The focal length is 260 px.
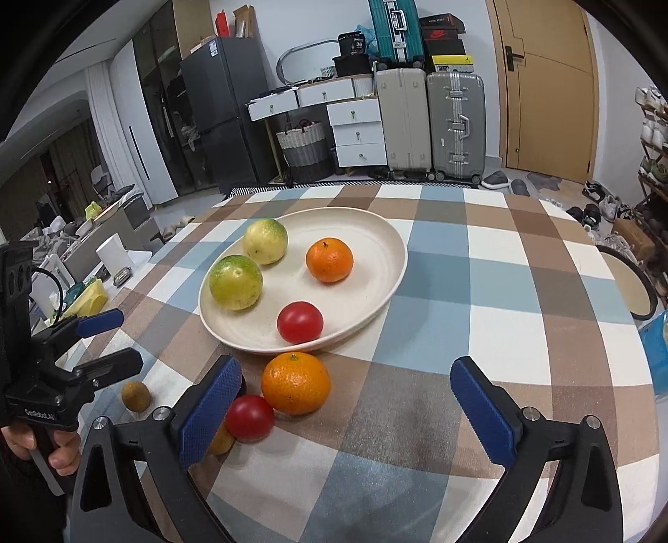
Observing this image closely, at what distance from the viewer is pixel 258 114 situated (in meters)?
1.716

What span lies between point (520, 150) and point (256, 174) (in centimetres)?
265.4

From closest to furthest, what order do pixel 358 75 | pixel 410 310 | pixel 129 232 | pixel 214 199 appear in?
pixel 410 310, pixel 129 232, pixel 358 75, pixel 214 199

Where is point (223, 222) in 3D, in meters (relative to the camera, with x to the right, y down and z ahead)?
(-0.221, -0.121, 0.415)

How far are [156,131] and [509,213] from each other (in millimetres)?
4002

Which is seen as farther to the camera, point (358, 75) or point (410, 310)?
point (358, 75)

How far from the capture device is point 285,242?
256mm

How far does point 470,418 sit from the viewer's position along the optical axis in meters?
0.081

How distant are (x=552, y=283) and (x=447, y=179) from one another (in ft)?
5.963

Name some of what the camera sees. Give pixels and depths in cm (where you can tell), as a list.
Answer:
- cream plate (376, 234): 25.4 cm
- red tomato (249, 418): 12.3 cm
- low cluttered side table (84, 267)

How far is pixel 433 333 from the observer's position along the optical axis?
17.4 cm

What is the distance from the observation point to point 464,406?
8.9cm

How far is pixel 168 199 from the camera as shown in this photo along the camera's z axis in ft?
9.976

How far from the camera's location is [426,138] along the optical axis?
5.061 ft

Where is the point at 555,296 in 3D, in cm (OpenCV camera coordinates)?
(18.6, 0.7, 17.2)

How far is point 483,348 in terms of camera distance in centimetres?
15.6

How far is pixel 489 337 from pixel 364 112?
1894 millimetres

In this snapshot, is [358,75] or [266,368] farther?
[358,75]
